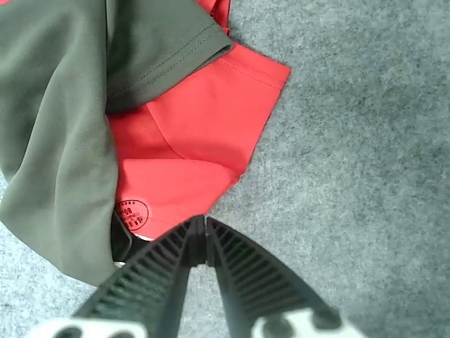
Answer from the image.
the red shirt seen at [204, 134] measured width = 8.2 cm.
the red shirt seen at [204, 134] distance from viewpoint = 23.8 cm.
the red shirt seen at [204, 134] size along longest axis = 13.5 cm.
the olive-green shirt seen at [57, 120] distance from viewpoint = 20.5 cm.
